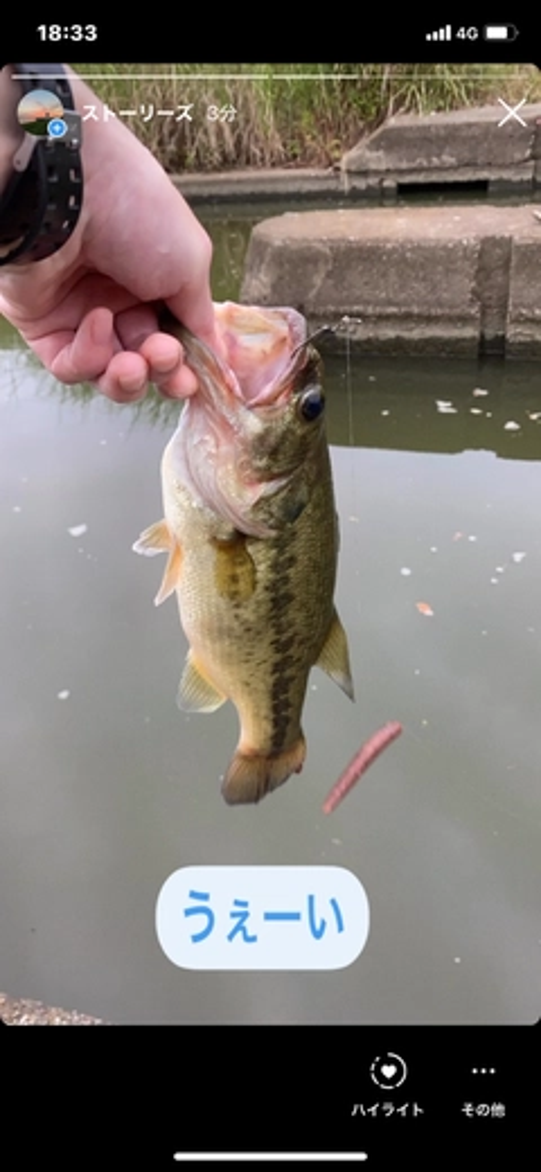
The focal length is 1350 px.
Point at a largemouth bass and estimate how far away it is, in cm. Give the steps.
Position in the image: (251, 537)
Edges: (246, 307), (255, 798)
Apparent span = √((255 - 246)² + (798 - 307)²) = 491 px
Real span ≈ 20.9 cm
Depth = focal length × real span / apparent span = 1350 × 20.9 / 491 = 57.5 cm
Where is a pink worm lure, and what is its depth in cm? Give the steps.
Position in the image: (361, 765)
Edges: (323, 812), (395, 722)
Apparent span = √((395 - 323)² + (812 - 722)²) = 115 px
Real span ≈ 6.5 cm
Depth = focal length × real span / apparent span = 1350 × 6.5 / 115 = 76.3 cm
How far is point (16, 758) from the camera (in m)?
0.836
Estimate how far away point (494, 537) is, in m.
1.050
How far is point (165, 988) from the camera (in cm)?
68.4
